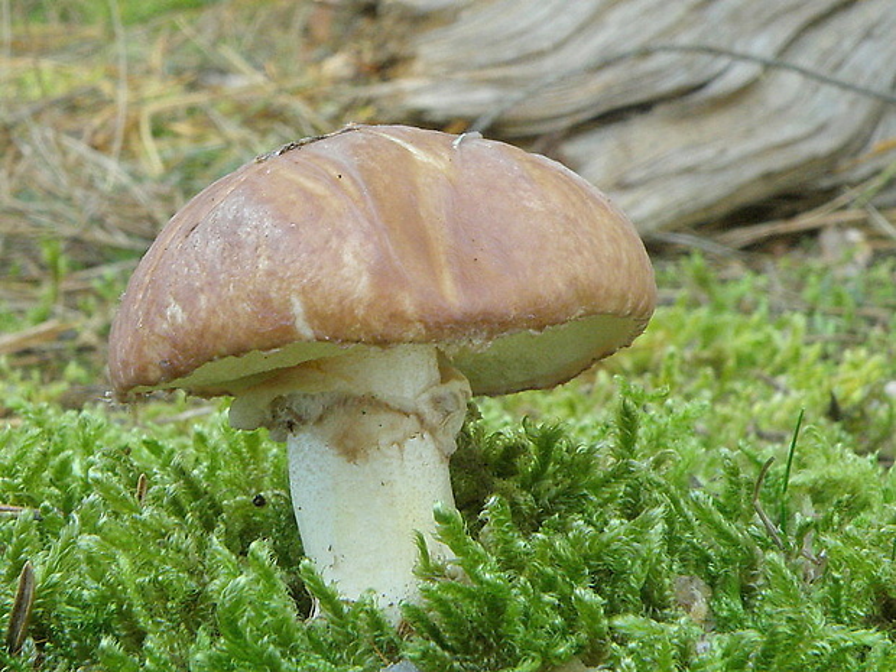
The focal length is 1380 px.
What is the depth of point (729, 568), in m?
0.23
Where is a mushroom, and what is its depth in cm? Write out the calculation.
Location: (377, 317)
Edges: (117, 395), (633, 230)
Apparent size = sqrt((633 - 117)^2 + (395 - 230)^2) = 542 px
Physical size ≈ 7.9 cm
Distance from the camera = focal length * physical size / apparent size = 1380 * 7.9 / 542 = 20.1 cm
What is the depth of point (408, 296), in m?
0.19
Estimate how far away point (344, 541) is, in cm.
22.0
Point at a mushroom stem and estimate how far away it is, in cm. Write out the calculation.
Location: (370, 461)
Edges: (364, 591), (376, 349)
Apparent size = sqrt((376 - 364)^2 + (591 - 349)^2) = 242 px
Physical size ≈ 3.9 cm
Distance from the camera = focal length * physical size / apparent size = 1380 * 3.9 / 242 = 22.2 cm
